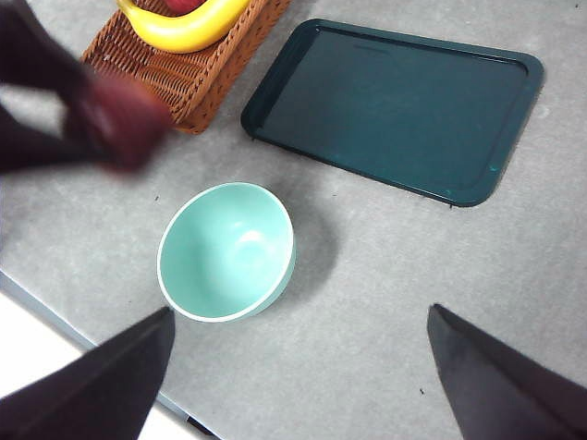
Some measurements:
Quick check: how far is the tray at pixel [395, 109] from the surface at [531, 18] (cm)? Round it. -> about 16 centimeters
distance camera the surface at [449, 27]
Answer in cm. Round it. -> about 43 centimeters
Which is closer to the camera if you compare the surface at [395, 367] and the bowl at pixel [228, 252]? -> the surface at [395, 367]
Compute the depth of the tray at pixel [395, 109] in camera coordinates. Answer in cm. Round it. -> about 40 centimeters
The basket at pixel [182, 71] from the surface at [395, 367], distance (cm)? Round it. -> about 41 centimeters
